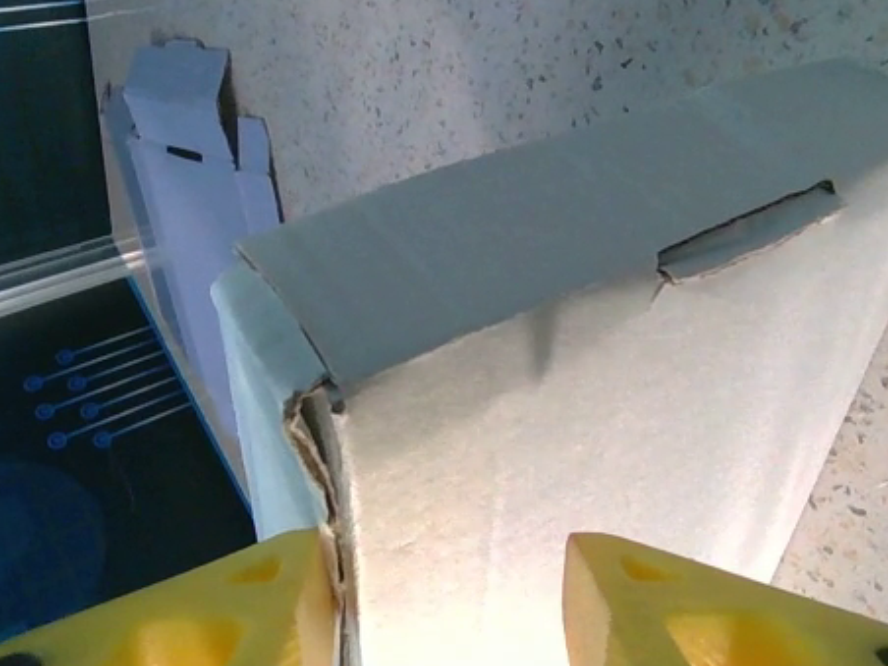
**Question:** Someone directly behind the camera, looking where it looks, wants to face the flat cardboard located at (x=185, y=185). Should they turn left or right?
1: right
2: left
**Answer:** 2

**Question:** Suppose the image is mirrored so that its left and right trade places. Is the closed box located at (x=598, y=323) then on the right or left side?
1: left
2: right
**Answer:** 1

